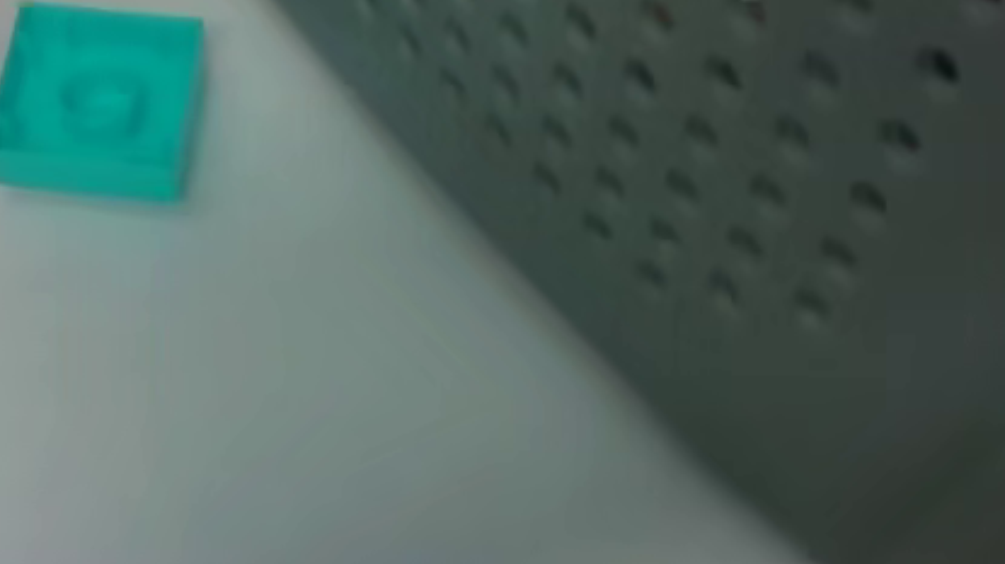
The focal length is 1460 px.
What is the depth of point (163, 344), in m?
0.23
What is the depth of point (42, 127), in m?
0.24
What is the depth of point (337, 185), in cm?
24.6
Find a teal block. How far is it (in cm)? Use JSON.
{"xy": [95, 102], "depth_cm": 24.2}
